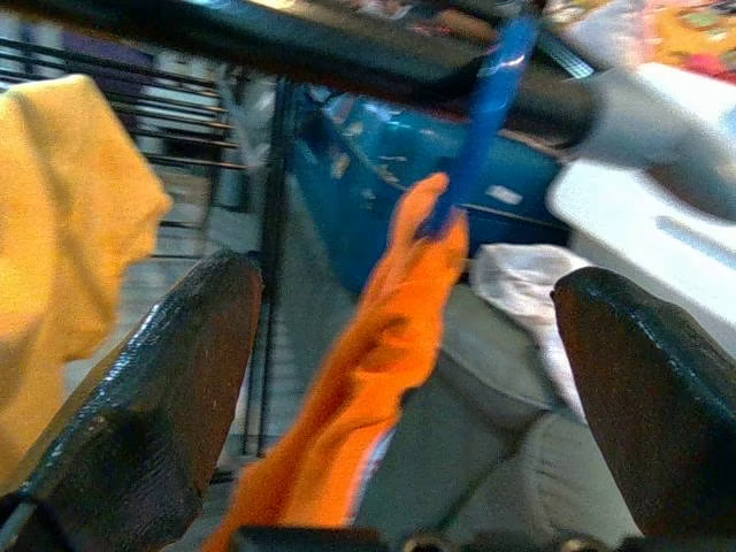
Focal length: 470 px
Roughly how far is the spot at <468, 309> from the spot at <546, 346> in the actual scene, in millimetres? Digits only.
107
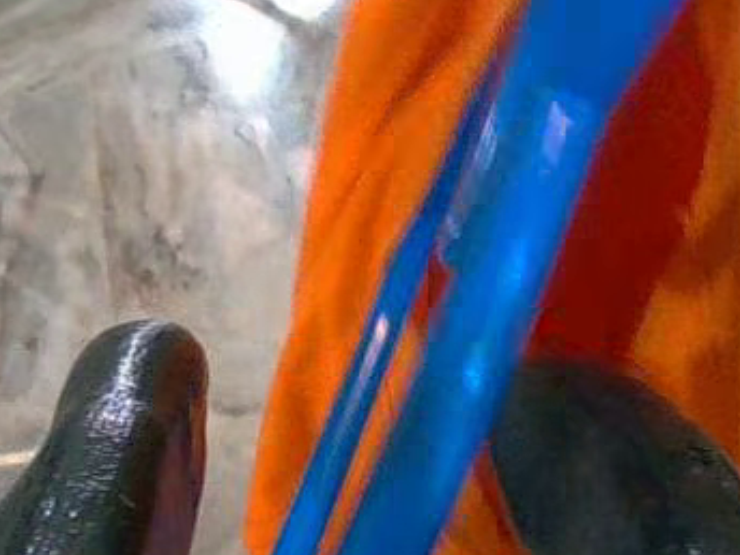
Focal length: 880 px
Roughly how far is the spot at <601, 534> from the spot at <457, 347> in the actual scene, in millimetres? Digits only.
19
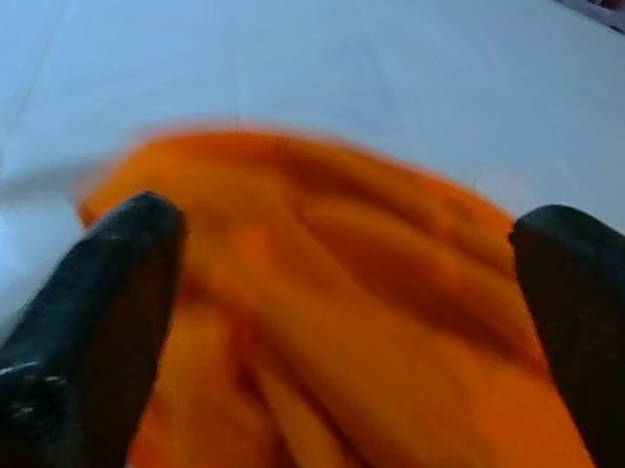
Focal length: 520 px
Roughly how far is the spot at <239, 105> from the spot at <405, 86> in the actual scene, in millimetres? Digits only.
133
